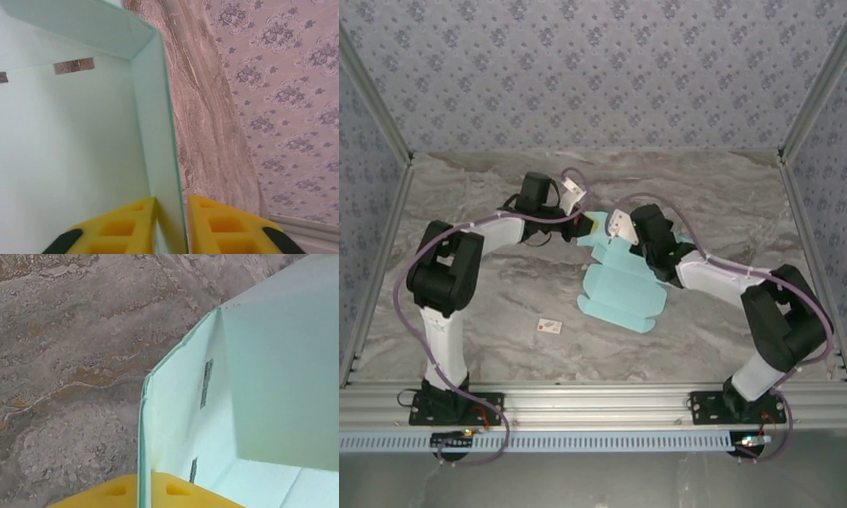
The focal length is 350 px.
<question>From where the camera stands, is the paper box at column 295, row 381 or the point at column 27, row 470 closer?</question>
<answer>paper box at column 295, row 381</answer>
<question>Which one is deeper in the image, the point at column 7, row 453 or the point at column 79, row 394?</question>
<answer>point at column 79, row 394</answer>
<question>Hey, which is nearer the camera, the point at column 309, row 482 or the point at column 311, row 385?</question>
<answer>point at column 311, row 385</answer>
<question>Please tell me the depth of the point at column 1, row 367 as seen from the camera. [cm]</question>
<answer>18.0</answer>
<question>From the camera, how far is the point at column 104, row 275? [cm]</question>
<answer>24.5</answer>
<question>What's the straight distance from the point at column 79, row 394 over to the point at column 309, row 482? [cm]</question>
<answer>15.8</answer>
